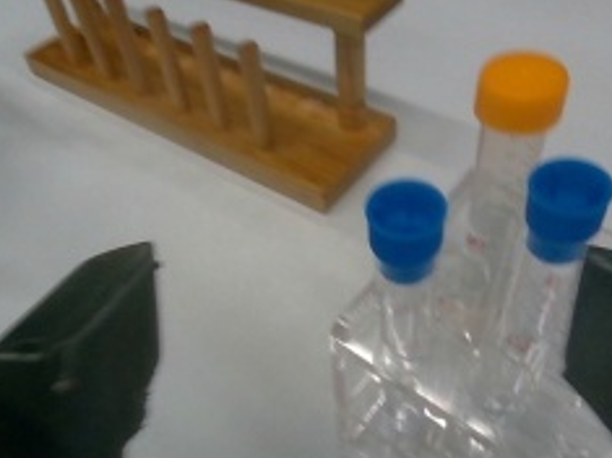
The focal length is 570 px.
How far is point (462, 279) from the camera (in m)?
0.160
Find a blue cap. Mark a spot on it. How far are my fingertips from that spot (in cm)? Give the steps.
Where the fingertips would meet: at (351, 279), depth ≈ 11.2 cm
Blue cap: at (404, 206), depth ≈ 11.7 cm
Forward = object depth - fingertip depth = 11.7 - 11.2 = 0.5 cm
Right of the fingertips ≈ 1.2 cm
Down from the fingertips ≈ -1.5 cm
Distance = √(forward² + right² + down²) = √(0.5² + 1.2² + (-1.5)²) = 2.0 cm
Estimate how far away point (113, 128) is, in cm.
33.3
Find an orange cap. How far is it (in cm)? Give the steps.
Position in the image: (524, 76)
Edges: (481, 84), (562, 100)
Size in the image = √((562 - 481)² + (100 - 84)²) = 83 px
Real size ≈ 1.9 cm
Depth = focal length × real size / size in the image = 570 × 1.9 / 83 = 13.0 cm
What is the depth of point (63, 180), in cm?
30.6
